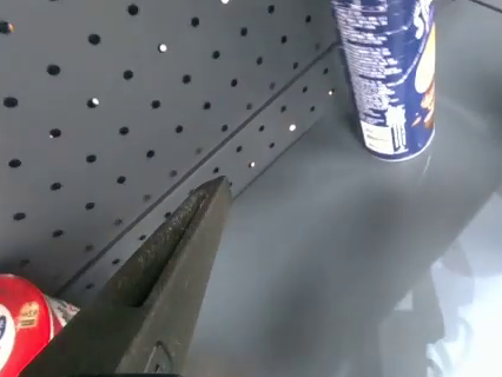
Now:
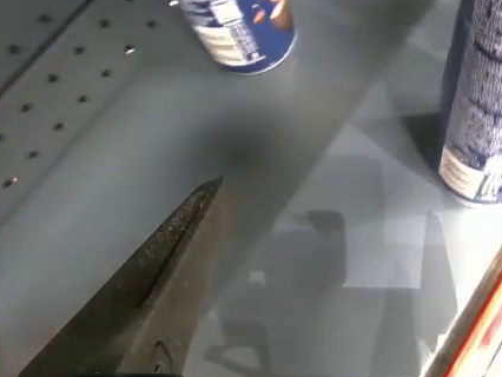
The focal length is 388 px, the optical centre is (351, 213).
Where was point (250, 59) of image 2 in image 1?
[396, 150]
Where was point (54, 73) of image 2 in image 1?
[241, 145]
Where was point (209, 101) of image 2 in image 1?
[353, 179]
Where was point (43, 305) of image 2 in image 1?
[200, 333]
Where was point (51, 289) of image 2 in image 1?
[207, 320]
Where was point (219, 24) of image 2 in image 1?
[386, 125]
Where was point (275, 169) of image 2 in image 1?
[409, 246]
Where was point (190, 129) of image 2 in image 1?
[336, 200]
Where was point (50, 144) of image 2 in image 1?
hidden
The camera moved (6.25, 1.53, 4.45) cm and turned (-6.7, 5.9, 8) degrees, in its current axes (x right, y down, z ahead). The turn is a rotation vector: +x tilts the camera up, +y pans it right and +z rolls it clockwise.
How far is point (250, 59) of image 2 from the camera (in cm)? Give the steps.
Match in image 1: (396, 150)
Lens distortion: small
With the camera's turn undone = (396, 150) rotated by (6.7, -5.9, -8) degrees = (344, 100)
Parallax in x = 344 − 250 = 94 px
Pixels from centre = 344 − 351 = -7 px
Depth = (focal length × move right − pixels from centre × move ahead) ÷ parallax = (388 × 6.25 − (-7) × 4.45) ÷ 94 = (2425 − (-31.15)) ÷ 94 = 2456.15 ÷ 94 = 26.1 cm
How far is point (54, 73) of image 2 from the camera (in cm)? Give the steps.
Match in image 1: (241, 145)
Lens distortion: small
With the camera's turn undone = (241, 145) rotated by (6.7, -5.9, -8) degrees = (181, 114)
Parallax in x = 181 − 54 = 127 px
Pixels from centre = 181 − 351 = -170 px
Depth = (focal length × move right − pixels from centre × move ahead) ÷ parallax = (388 × 6.25 − (-170) × 4.45) ÷ 127 = (2425 − (-756.5)) ÷ 127 = 3181.5 ÷ 127 = 25.1 cm
